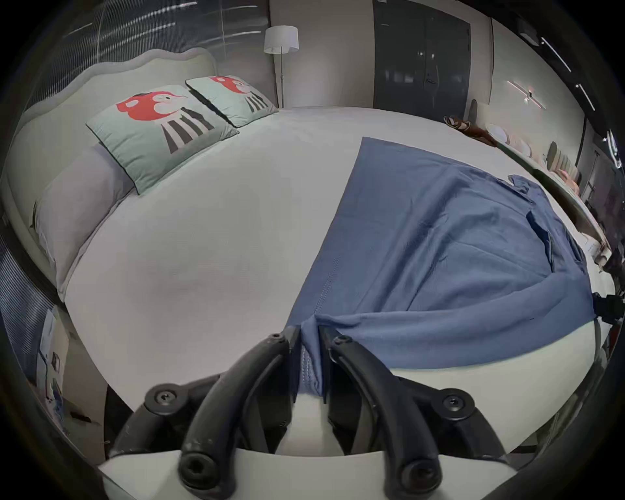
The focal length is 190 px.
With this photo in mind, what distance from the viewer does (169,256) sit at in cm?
18.1

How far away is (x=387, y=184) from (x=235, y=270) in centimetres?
22.4

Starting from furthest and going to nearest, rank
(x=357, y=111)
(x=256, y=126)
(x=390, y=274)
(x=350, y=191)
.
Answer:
(x=357, y=111) > (x=256, y=126) > (x=350, y=191) > (x=390, y=274)

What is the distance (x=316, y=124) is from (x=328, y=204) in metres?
0.497

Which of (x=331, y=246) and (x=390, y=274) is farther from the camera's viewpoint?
(x=331, y=246)

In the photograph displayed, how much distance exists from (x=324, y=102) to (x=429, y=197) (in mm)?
2706

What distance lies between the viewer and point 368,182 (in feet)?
0.806

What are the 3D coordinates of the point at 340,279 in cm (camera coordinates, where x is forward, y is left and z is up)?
(15.1, -2.2, -2.4)

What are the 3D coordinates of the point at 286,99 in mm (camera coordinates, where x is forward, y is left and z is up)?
(2062, 381, 2149)

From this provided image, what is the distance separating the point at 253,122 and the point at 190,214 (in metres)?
0.727

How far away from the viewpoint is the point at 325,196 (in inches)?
9.16

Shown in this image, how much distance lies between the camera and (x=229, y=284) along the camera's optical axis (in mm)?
157

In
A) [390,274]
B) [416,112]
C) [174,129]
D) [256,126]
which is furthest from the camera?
[416,112]

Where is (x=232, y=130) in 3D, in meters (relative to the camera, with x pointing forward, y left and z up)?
(0.528, 0.283, 0.421)

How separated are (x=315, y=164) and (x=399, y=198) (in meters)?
0.159

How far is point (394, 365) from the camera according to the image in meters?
0.106

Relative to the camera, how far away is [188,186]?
296mm

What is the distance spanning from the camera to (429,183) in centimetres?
23.6

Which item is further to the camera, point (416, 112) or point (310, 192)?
point (416, 112)

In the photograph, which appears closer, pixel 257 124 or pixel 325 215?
pixel 325 215

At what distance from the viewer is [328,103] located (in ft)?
6.761

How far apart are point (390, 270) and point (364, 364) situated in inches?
3.89

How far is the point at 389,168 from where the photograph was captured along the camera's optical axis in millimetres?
272
